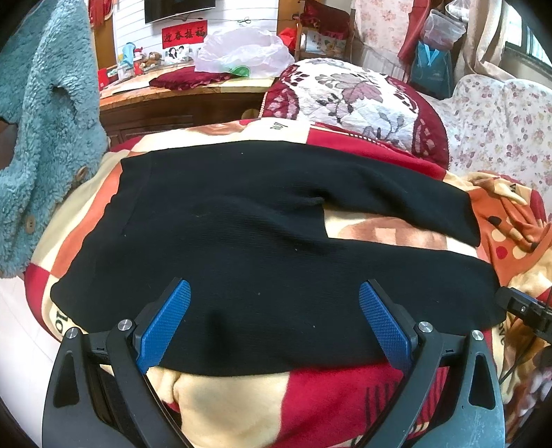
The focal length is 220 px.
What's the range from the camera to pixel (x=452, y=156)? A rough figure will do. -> 44 centimetres
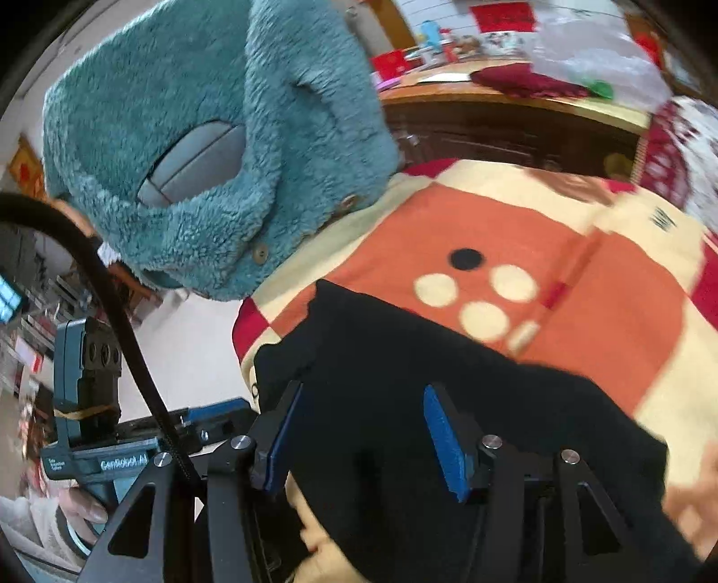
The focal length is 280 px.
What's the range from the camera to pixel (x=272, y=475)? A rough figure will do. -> 7 centimetres
